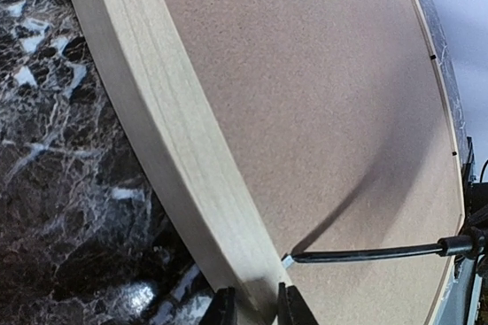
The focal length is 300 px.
(1) Please give the horizontal and the vertical move that line up the jaws with the screwdriver. Report lengths in m.
Solution: 0.101 m to the right / 0.000 m up.
(2) Along the gripper's pointing direction, how far is the fingertip plane from the screwdriver (m)?
Solution: 0.017 m.
